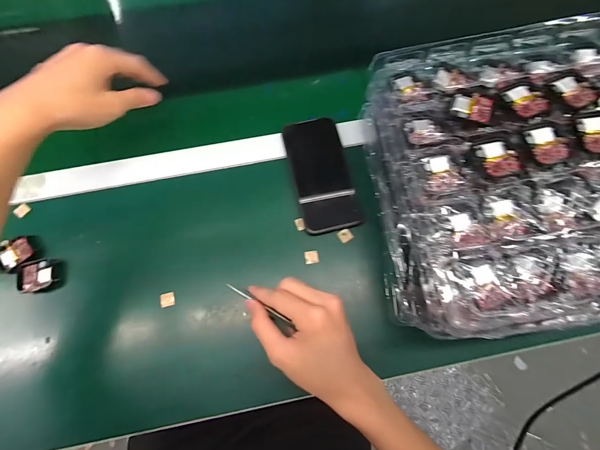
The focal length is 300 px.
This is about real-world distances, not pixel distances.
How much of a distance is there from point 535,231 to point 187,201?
1.473 ft

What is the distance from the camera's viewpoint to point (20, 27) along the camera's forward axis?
0.66 metres

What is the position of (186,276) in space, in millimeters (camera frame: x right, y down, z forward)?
(-187, 85, 489)

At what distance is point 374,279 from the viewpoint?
362 millimetres

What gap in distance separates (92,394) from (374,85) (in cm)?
52.4

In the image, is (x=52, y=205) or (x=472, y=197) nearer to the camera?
(x=472, y=197)

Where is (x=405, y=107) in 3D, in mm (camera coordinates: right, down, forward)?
(110, -124, 312)

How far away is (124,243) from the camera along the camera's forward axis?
17.20 inches

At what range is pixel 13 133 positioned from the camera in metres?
0.26

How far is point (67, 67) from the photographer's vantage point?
0.967 ft

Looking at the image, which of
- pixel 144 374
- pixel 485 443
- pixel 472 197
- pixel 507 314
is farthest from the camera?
pixel 485 443

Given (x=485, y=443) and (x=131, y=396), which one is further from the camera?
(x=485, y=443)

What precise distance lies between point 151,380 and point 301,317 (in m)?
0.31

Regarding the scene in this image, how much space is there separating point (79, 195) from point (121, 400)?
0.938 ft

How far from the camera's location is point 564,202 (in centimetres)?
26.6

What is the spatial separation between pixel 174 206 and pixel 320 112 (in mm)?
276

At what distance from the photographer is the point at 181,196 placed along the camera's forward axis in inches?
18.77

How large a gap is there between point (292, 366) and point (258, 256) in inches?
9.74

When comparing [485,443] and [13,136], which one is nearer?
[13,136]

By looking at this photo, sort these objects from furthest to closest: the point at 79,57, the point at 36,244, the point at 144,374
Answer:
the point at 144,374 → the point at 36,244 → the point at 79,57

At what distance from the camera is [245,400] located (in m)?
0.46

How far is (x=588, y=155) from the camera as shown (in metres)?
0.28

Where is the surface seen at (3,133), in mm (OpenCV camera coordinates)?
(-254, -79, 255)
